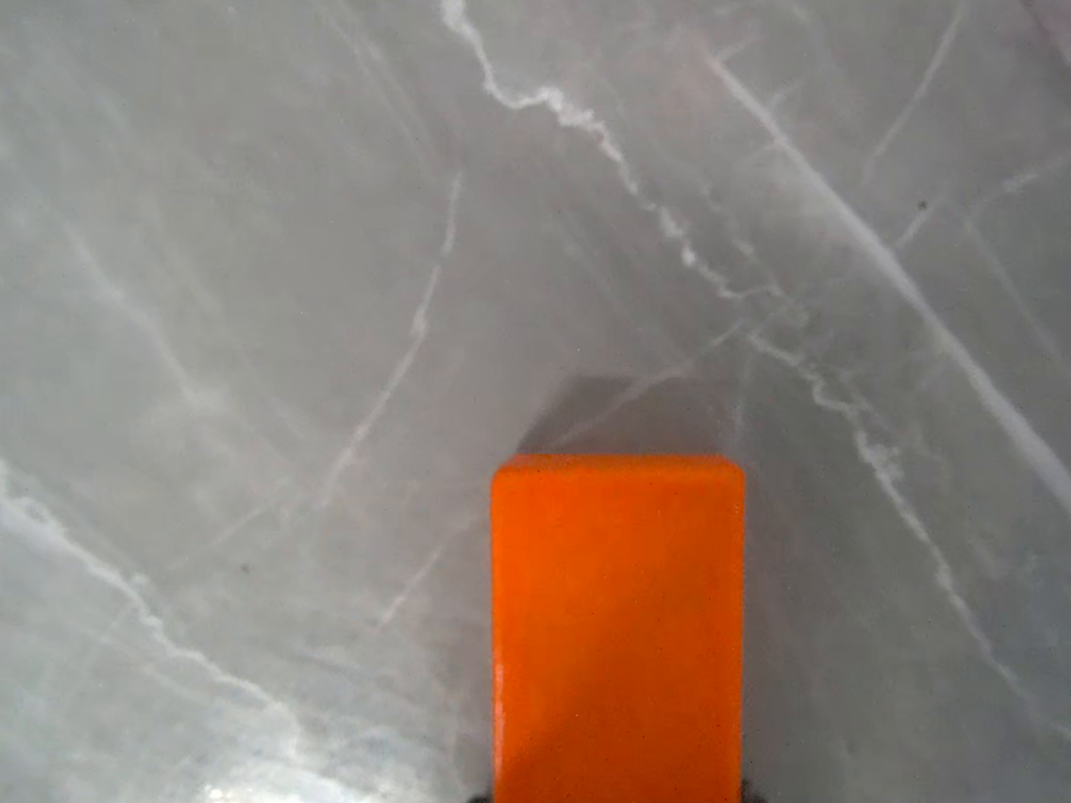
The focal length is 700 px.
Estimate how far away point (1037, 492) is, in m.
0.095
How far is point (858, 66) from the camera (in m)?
0.091
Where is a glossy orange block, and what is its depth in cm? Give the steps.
Position in the image: (615, 534)
Endpoints: (494, 769), (739, 769)
Apparent size = 739 − 494 = 245 px
Real size ≈ 2.7 cm
Depth = focal length × real size / apparent size = 700 × 2.7 / 245 = 7.7 cm
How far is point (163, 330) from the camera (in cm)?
9.3
